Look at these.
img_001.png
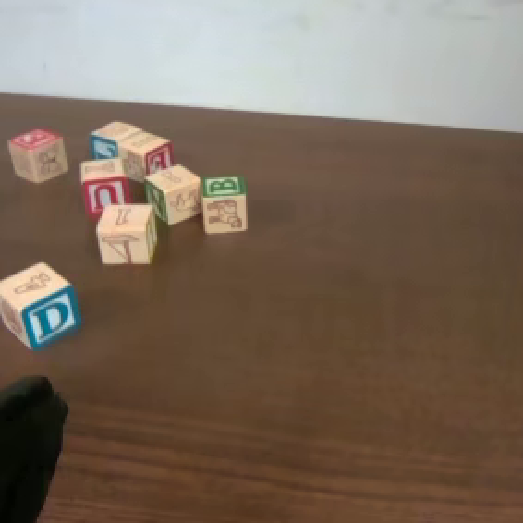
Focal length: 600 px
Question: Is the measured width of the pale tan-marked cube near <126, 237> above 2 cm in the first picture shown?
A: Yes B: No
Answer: A

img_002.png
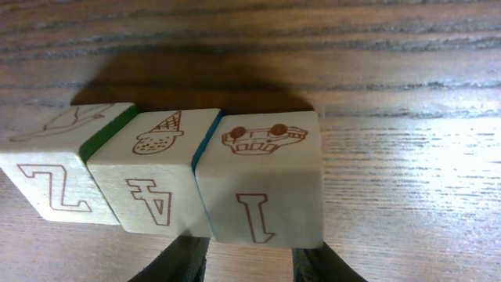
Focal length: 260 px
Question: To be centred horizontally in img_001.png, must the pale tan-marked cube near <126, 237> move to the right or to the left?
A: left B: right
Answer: B

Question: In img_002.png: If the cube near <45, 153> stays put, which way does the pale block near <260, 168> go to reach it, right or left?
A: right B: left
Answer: B

